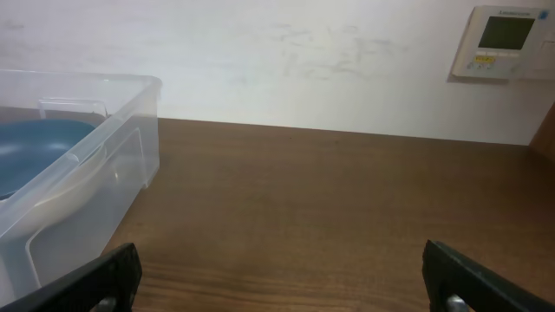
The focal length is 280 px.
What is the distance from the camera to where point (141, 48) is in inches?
22.21

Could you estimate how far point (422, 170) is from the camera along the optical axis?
49.6 centimetres

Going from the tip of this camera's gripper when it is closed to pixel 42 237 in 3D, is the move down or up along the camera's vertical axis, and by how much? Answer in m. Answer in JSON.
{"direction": "down", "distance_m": 0.026}

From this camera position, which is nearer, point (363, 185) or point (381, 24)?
point (363, 185)

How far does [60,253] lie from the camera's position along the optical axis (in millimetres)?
228

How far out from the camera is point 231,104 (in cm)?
61.0

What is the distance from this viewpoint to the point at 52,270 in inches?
8.74

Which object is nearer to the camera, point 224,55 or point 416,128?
point 224,55

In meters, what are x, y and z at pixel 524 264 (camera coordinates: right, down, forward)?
(0.287, 0.126, 0.321)

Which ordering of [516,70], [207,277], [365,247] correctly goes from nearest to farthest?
[207,277] < [365,247] < [516,70]

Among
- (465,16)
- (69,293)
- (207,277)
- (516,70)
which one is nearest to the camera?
(69,293)

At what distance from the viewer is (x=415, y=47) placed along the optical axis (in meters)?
0.530

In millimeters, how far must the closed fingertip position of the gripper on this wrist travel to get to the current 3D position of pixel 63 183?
192

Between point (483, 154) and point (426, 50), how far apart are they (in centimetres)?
24.2

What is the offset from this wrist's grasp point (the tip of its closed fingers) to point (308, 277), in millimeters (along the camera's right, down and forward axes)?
(35, 92, 195)

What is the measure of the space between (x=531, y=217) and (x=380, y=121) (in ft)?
0.982

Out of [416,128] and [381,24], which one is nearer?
[381,24]

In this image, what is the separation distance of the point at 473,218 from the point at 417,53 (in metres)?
0.320

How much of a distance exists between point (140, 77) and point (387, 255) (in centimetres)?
40.2

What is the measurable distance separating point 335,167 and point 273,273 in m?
0.243

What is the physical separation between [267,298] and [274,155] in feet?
0.918

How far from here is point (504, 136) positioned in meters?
0.608

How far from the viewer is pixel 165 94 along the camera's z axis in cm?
60.9

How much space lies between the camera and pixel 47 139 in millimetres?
404

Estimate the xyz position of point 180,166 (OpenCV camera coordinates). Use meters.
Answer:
(-0.155, 0.019, 0.462)

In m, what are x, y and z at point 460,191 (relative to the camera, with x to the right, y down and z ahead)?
(0.295, 0.057, 0.445)

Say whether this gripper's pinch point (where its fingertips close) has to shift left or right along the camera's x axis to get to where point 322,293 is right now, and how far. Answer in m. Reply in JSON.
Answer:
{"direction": "right", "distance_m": 0.047}
